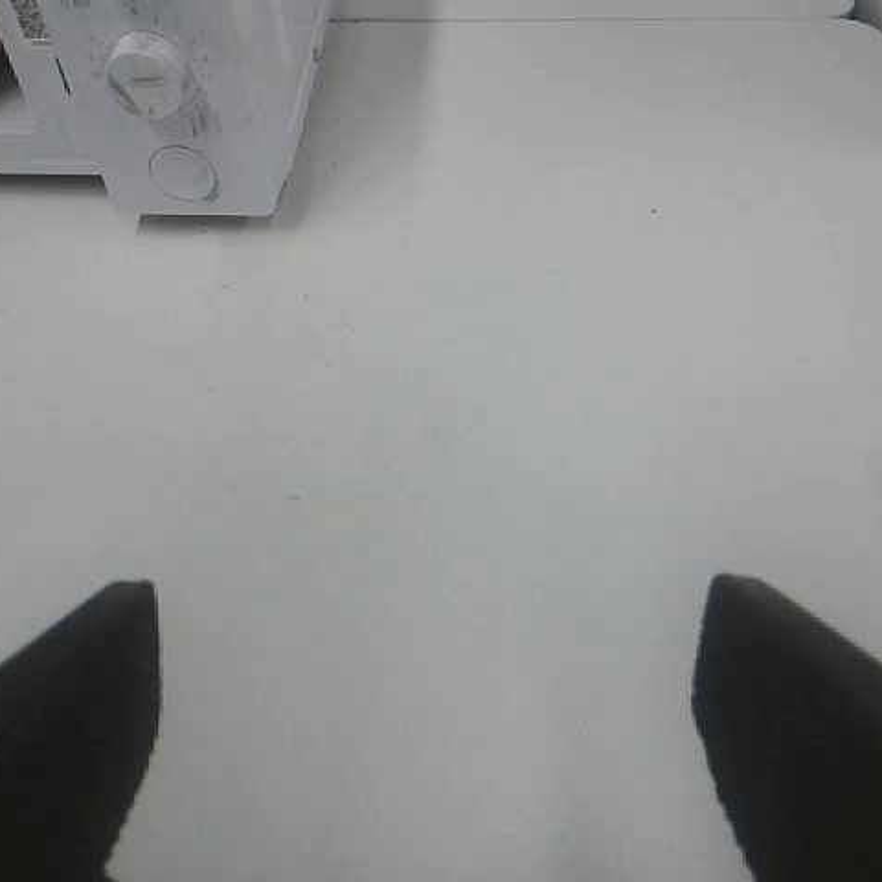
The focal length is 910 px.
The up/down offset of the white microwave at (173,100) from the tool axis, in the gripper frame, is 52 millimetres up.
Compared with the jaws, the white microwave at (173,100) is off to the left.
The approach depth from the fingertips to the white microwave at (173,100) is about 375 millimetres.
